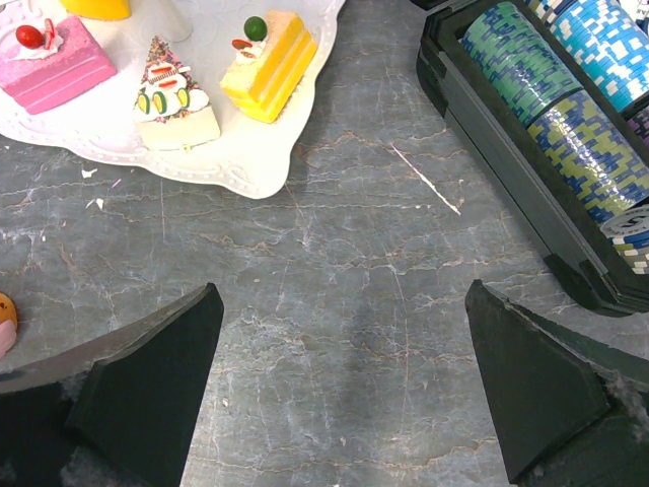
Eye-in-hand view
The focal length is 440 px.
1. How far is it from the surface at (271, 59) over to the surface at (364, 90), in centimeters? Use a full sentence.
A straight line from the surface at (271, 59) to the surface at (364, 90) would be 7.3 centimetres long.
2. I'm checking: the surface at (221, 38) further than 80 centimetres from the camera? Answer yes or no.
no
3. Give an estimate of the distance between the surface at (215, 170) and the surface at (98, 296). Report lengths in centimeters. Use a full sentence.
The estimated distance from the surface at (98, 296) to the surface at (215, 170) is 10.9 centimetres.
